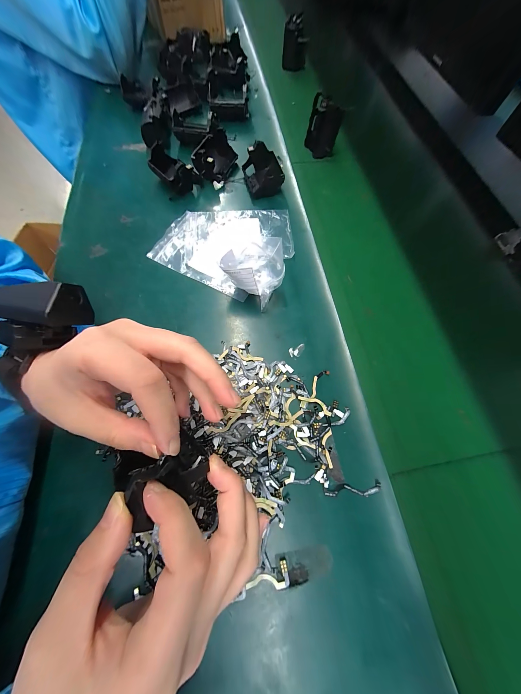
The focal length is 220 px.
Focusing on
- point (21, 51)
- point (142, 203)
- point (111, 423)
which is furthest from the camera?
point (21, 51)

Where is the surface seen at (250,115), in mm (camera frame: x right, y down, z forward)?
(-19, -451, 428)

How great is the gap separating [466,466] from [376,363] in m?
0.132

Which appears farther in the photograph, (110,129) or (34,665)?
(110,129)

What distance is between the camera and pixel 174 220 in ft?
1.046

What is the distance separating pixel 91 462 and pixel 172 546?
165 millimetres

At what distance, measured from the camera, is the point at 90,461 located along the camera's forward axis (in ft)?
0.692

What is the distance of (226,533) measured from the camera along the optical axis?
123mm

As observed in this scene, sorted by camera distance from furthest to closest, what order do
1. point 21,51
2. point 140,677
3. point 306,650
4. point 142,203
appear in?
point 21,51
point 142,203
point 306,650
point 140,677

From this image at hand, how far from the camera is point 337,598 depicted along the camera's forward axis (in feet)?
0.592

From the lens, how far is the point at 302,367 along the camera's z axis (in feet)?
0.819

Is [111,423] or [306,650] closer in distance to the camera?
[111,423]

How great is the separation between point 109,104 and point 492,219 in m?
0.814

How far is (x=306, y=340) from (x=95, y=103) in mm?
754

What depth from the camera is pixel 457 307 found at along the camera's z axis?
422mm

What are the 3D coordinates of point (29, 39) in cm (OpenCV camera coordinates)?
(-46.8, -62.3, 44.6)

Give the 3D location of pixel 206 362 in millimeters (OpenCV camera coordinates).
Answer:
(-33, 10, 136)

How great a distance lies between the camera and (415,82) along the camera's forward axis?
58.2 cm

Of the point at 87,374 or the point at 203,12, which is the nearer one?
the point at 87,374

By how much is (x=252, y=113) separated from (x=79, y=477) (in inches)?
25.03

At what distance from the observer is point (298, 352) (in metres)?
0.256

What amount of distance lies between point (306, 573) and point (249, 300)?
0.890ft

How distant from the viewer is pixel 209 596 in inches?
4.36
